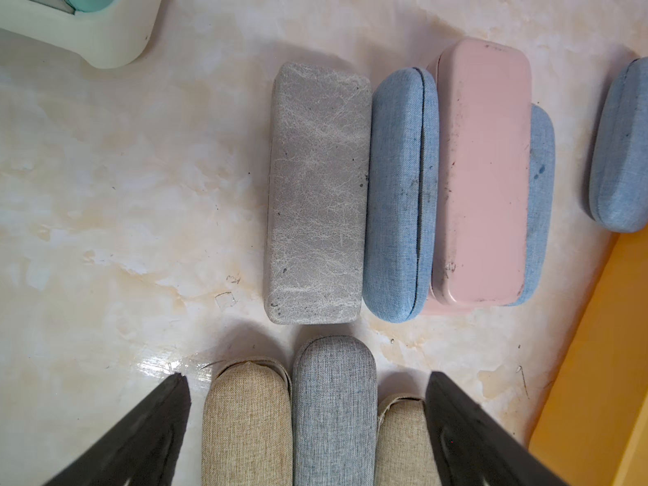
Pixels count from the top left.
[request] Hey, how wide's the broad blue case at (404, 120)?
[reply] 4.1 cm
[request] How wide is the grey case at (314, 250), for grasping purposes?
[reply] 6.5 cm
